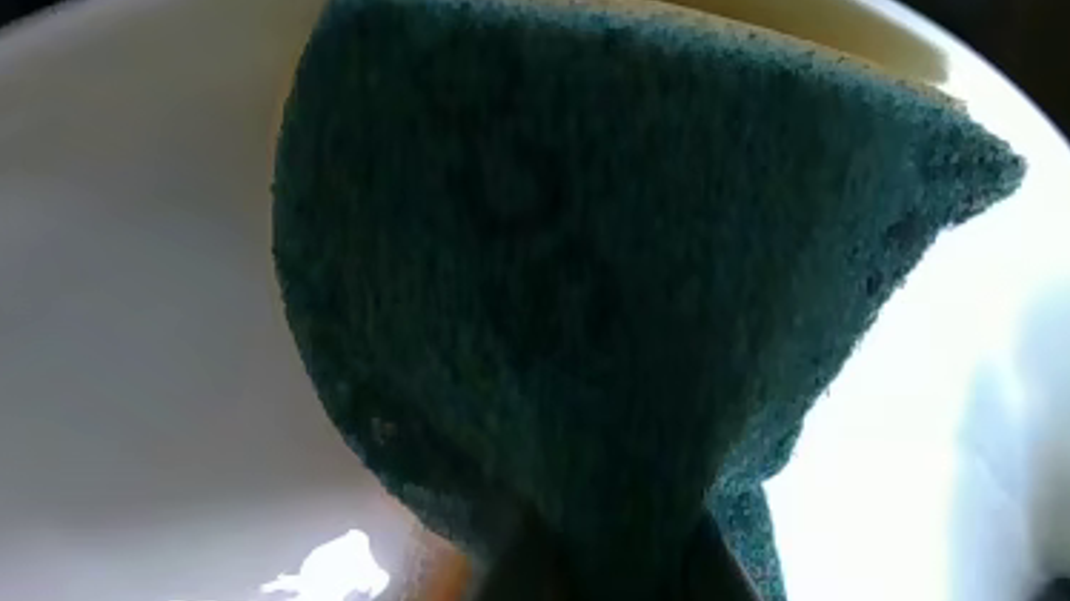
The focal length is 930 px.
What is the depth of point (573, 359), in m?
0.091
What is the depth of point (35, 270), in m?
0.088
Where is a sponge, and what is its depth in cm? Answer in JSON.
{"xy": [619, 196], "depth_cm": 9.2}
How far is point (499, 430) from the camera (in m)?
0.093
